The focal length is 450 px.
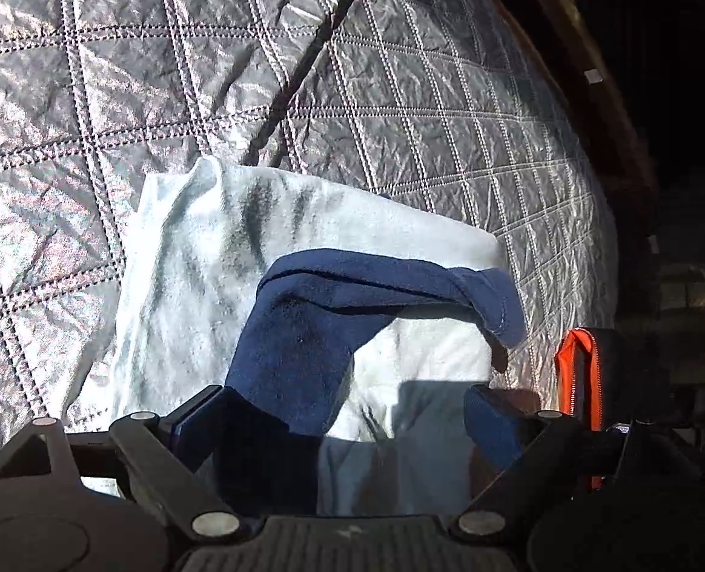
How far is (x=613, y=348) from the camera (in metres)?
0.368

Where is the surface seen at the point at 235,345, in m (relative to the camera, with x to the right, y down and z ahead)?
(-0.042, 0.021, 0.157)

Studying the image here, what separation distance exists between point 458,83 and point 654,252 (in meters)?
1.931

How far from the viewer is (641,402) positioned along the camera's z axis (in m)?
0.367

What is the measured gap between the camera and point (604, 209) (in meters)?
0.610

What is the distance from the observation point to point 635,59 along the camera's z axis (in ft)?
2.949

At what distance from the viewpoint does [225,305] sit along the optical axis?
15.6 centimetres

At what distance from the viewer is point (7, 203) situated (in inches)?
4.71

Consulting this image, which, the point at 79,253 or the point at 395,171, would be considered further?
the point at 395,171

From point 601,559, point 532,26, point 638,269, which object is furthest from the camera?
point 638,269

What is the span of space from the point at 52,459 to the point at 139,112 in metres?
0.136

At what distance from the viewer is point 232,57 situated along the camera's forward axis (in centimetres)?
18.7

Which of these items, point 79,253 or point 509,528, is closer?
point 509,528

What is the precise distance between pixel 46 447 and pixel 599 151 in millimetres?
1340

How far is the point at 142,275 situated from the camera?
0.483ft

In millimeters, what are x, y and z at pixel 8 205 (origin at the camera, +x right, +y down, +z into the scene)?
(-118, -28, 120)

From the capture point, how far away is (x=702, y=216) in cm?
151.3

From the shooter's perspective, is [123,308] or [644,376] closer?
[123,308]

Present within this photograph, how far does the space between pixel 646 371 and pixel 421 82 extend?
0.357 meters

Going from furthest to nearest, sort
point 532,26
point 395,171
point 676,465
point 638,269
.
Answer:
1. point 638,269
2. point 532,26
3. point 395,171
4. point 676,465

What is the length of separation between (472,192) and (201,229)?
0.226 metres

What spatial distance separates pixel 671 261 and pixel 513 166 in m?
2.069

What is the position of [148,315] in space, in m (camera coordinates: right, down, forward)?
(-0.070, 0.010, 0.144)
